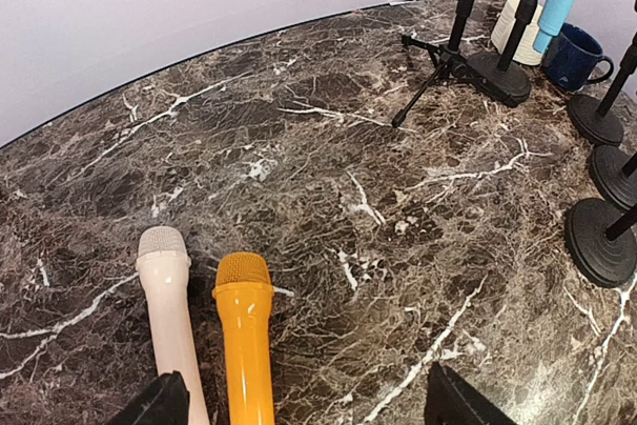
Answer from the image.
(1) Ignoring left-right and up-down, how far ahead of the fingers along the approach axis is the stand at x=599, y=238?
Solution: 7.9 inches
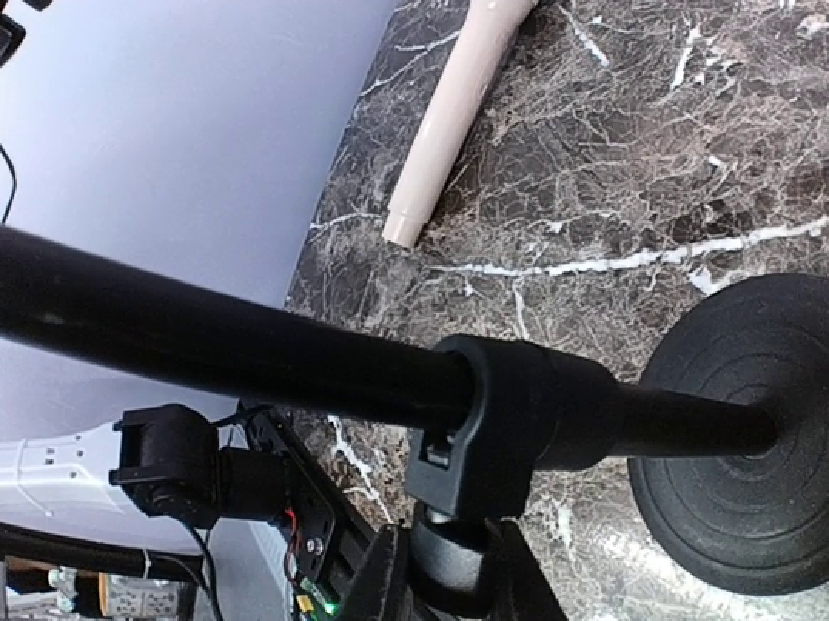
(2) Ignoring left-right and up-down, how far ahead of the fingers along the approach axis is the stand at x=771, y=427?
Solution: 1.7 inches
